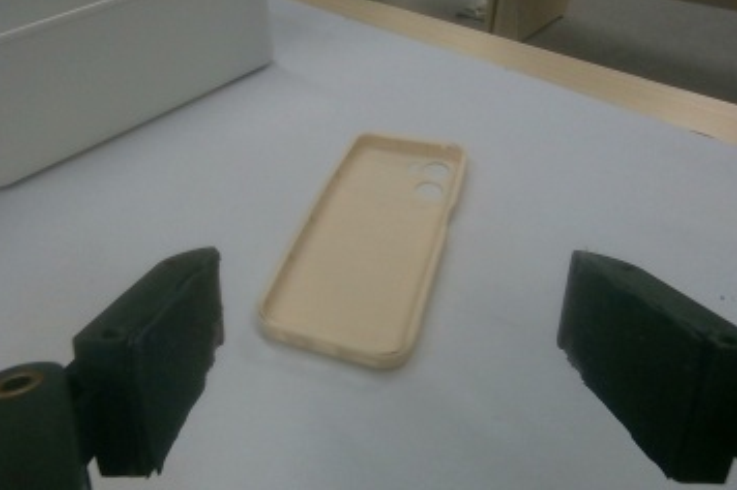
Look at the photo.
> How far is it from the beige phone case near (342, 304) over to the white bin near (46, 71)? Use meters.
approx 0.256 m
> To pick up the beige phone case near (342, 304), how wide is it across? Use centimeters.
8.4 cm, roughly.
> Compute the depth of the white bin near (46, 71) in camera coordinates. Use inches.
Roughly 11.8 in.
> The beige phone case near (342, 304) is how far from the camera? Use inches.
It's roughly 9.3 in from the lens.
